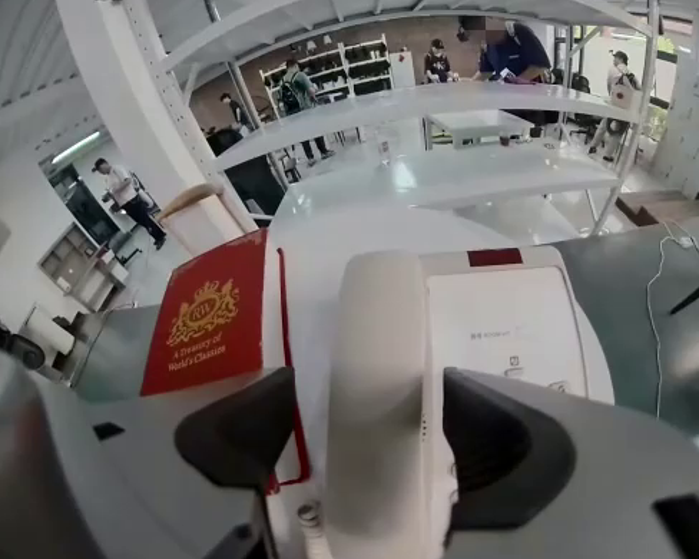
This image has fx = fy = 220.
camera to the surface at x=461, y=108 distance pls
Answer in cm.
~52.3 centimetres.
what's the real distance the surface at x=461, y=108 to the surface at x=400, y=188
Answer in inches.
~18.6 inches.
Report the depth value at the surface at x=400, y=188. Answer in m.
~0.969 metres.
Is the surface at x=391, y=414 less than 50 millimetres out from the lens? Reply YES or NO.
NO.
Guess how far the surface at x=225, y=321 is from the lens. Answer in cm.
~19.1 centimetres.
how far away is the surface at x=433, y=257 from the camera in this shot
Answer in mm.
~144 millimetres.
